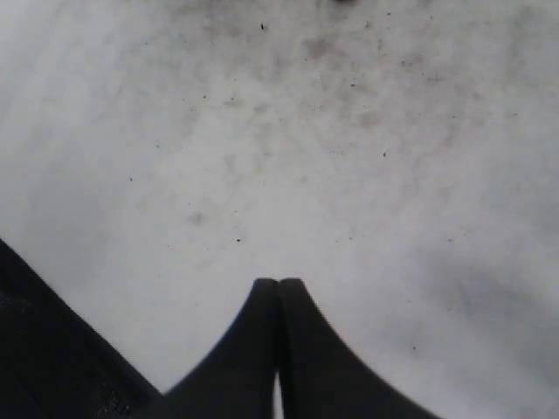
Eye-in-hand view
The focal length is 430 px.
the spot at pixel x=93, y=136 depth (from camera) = 13.2 inches
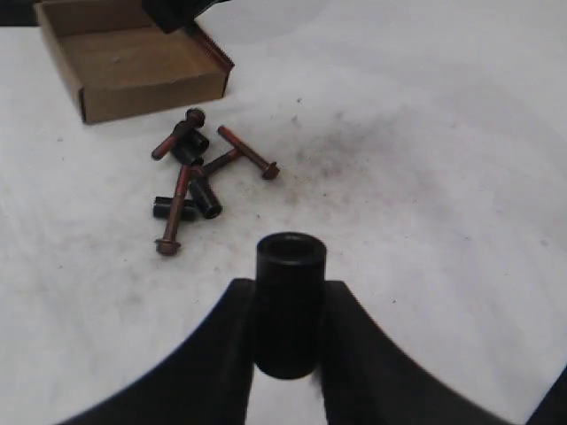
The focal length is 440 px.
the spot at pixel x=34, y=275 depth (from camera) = 12.3 inches
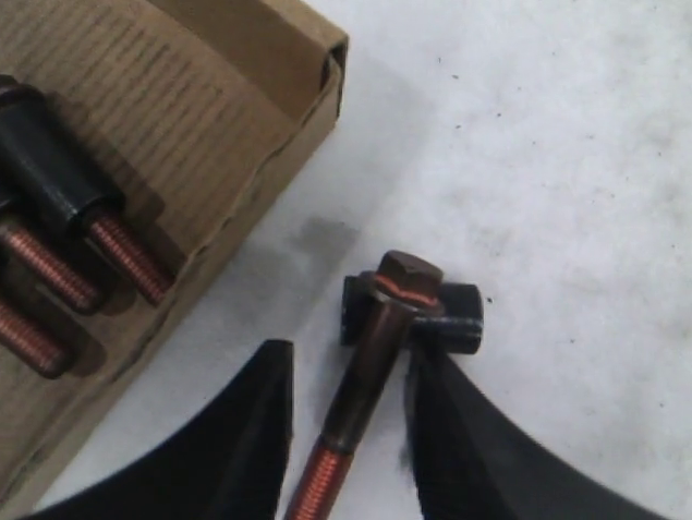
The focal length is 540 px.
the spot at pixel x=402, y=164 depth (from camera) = 6.0 inches
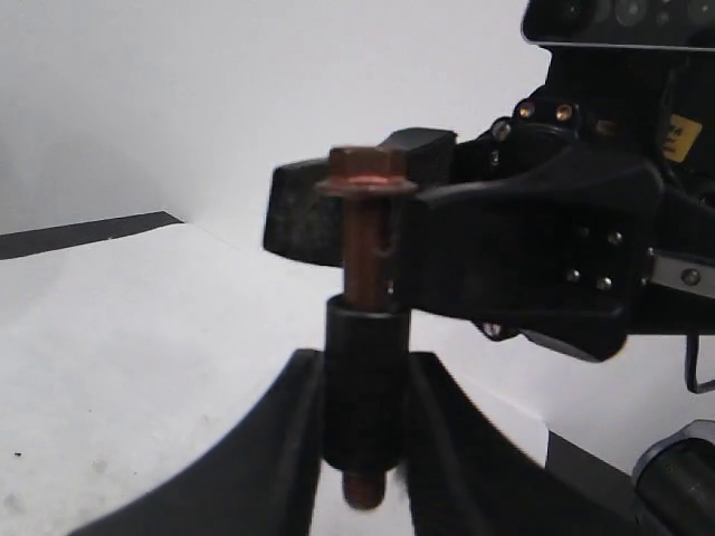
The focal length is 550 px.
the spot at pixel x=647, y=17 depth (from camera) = 6.8 inches
